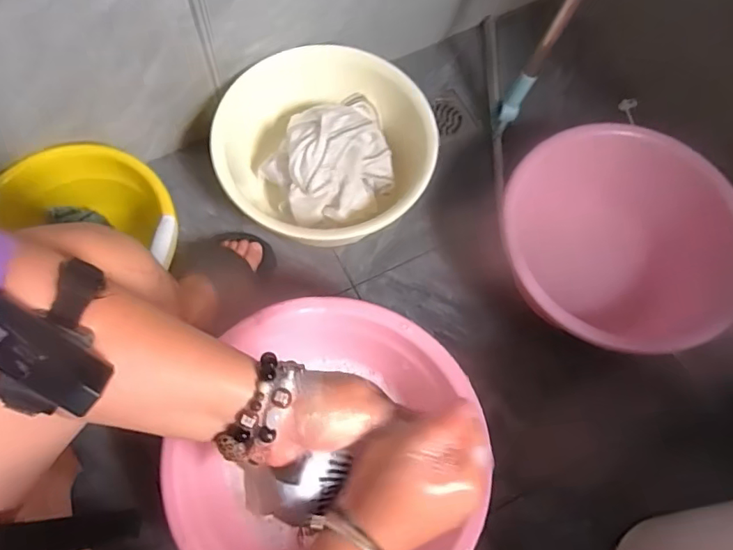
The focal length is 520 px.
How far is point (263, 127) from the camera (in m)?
0.769
